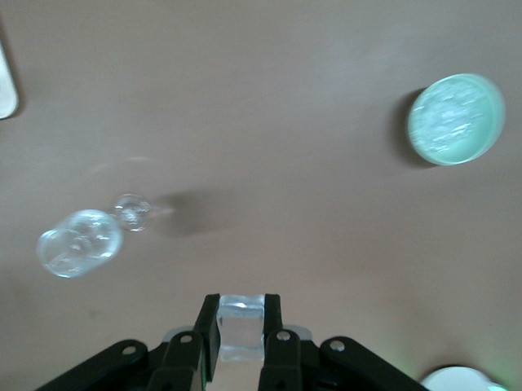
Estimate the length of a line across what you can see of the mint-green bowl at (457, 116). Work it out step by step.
Real size ~ 13.4 cm
Opposite edges: (443, 79), (469, 159)
Size in the image = sqrt((469 - 443)**2 + (159 - 79)**2) = 84 px
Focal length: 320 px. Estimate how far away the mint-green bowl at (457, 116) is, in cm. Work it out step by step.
Distance from the camera = focal length * real size / size in the image = 320 * 13.4 / 84 = 51.0 cm
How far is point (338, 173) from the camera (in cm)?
55.3
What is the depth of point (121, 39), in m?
0.515
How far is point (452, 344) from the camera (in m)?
0.619
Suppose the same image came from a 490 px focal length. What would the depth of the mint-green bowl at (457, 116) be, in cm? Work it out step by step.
Distance from the camera = focal length * real size / size in the image = 490 * 13.4 / 84 = 78.2 cm
